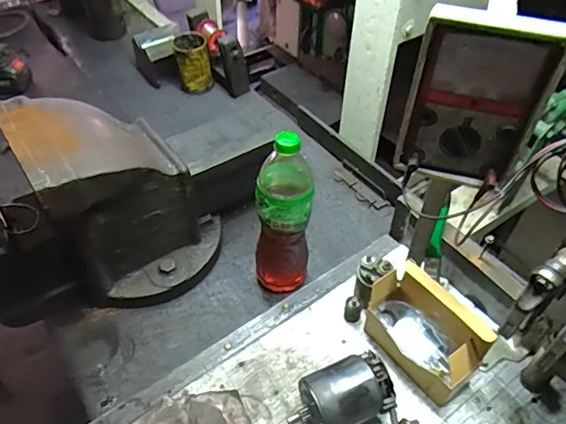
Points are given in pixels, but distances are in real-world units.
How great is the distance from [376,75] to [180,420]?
71.1 centimetres

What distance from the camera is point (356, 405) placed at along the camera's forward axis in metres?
0.542

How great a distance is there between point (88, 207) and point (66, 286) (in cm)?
16.7

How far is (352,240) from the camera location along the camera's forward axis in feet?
2.712

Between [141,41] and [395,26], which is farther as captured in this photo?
[141,41]

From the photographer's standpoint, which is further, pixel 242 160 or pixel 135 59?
pixel 135 59

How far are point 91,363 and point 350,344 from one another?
0.355 m

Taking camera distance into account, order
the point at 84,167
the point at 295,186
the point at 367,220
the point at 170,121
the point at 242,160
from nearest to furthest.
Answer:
the point at 84,167
the point at 295,186
the point at 242,160
the point at 367,220
the point at 170,121

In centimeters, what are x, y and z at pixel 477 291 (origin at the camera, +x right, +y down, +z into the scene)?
(28.1, 11.5, 69.1)

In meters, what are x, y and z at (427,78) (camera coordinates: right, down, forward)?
(0.139, -0.129, 0.461)

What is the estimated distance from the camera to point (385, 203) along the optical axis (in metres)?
0.869

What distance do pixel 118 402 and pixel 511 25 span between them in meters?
0.611

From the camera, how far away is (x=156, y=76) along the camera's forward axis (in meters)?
1.096

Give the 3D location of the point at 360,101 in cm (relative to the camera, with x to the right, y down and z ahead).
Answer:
(16.4, -23.4, 101.6)

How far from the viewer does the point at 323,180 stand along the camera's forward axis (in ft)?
3.093

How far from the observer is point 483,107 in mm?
472

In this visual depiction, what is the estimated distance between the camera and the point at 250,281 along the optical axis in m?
0.759

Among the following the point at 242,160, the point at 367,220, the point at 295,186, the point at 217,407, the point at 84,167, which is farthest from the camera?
the point at 367,220

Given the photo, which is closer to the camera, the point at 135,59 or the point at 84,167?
the point at 84,167

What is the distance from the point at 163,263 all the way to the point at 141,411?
212mm

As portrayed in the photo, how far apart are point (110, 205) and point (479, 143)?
435 millimetres

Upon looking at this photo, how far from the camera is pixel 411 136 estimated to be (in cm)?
51.4

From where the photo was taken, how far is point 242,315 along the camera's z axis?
28.36 inches
